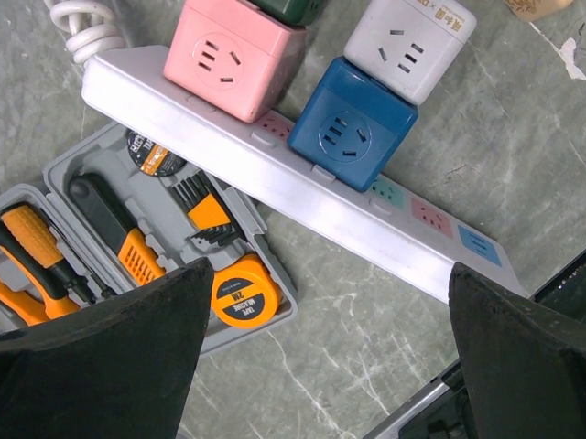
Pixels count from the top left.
- Looking at this photo, what's the depth of the grey tool tray at (98, 155)? I need it in centimeters.
- 31.2 centimeters
- Can the hand, opened 10 centimeters, get around the blue cube plug at (357, 119)?
- yep
- Find the depth of the orange tape measure at (246, 292). I need it in centimeters.
- 32.5 centimeters
